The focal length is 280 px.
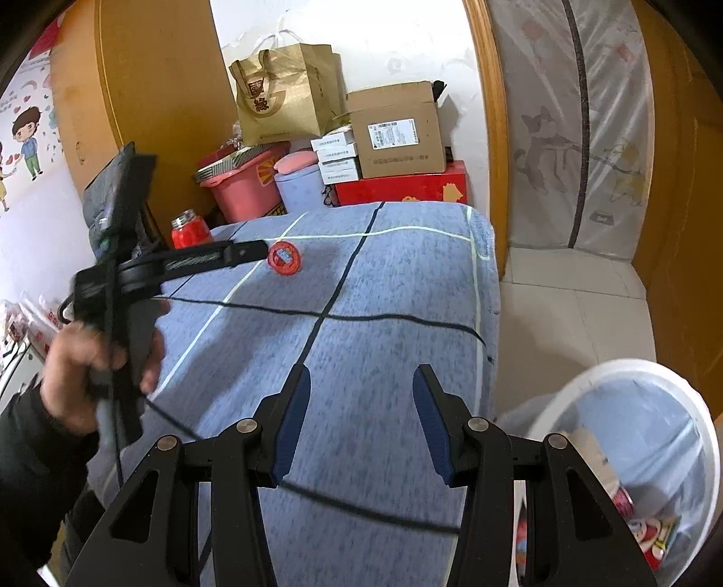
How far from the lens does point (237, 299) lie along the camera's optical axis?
34.3 cm

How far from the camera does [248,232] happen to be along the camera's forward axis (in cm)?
52.8

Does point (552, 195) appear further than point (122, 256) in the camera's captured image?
Yes

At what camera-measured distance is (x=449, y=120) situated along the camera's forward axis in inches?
27.95

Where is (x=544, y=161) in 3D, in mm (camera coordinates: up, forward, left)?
(595, 864, -775)

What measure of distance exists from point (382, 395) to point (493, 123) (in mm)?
865

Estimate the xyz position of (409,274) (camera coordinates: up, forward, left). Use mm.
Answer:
(31, 300, -54)

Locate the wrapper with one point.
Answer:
(285, 258)

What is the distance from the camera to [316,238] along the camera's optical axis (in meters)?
0.43

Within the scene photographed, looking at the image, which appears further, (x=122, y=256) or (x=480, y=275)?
(x=480, y=275)

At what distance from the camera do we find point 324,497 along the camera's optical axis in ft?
0.47

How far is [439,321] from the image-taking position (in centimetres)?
24.4

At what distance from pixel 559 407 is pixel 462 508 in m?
0.10

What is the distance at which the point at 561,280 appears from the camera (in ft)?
3.14

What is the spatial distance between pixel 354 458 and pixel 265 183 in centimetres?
93.8

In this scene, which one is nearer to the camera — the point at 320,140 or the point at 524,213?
the point at 320,140

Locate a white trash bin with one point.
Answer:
[633,452]

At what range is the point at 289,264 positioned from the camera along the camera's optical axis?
35.5 centimetres

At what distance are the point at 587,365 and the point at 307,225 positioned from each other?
911 millimetres
